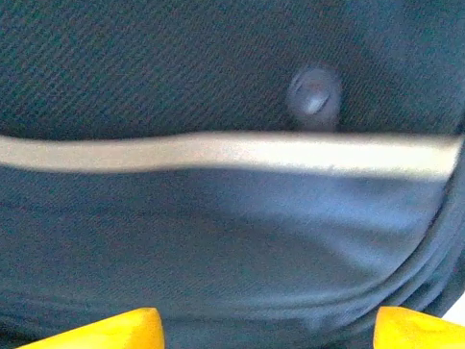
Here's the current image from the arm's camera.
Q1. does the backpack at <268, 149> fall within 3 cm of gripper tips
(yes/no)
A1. No

